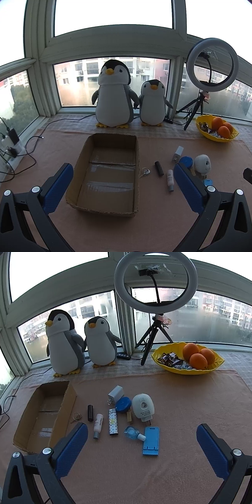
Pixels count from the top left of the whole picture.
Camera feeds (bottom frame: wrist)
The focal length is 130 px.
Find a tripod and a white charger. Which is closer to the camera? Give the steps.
Tripod: at (154, 332), depth: about 46.8 cm
White charger: at (116, 394), depth: about 37.5 cm
Depths: 37.5 < 46.8
Closer: white charger
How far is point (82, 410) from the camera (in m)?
0.377
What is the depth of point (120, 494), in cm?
20.3
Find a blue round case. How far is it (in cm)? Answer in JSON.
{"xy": [123, 405], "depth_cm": 35.6}
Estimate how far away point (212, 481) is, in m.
0.200
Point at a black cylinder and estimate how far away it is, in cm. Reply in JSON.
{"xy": [90, 413], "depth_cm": 35.1}
